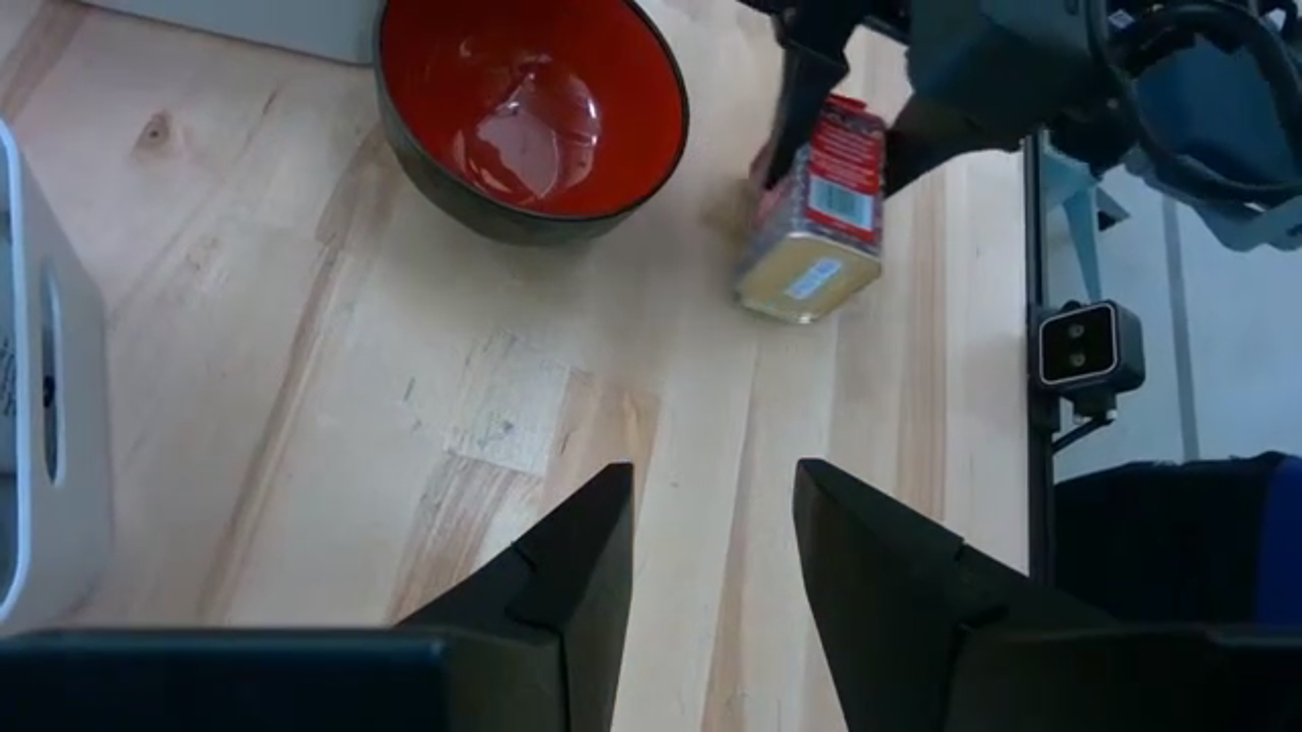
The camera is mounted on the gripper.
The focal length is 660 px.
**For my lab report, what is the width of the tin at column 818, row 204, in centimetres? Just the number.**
5.3

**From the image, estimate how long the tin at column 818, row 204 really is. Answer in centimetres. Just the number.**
10.3

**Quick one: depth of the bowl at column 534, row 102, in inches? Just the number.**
10.6

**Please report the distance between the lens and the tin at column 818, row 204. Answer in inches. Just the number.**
10.7

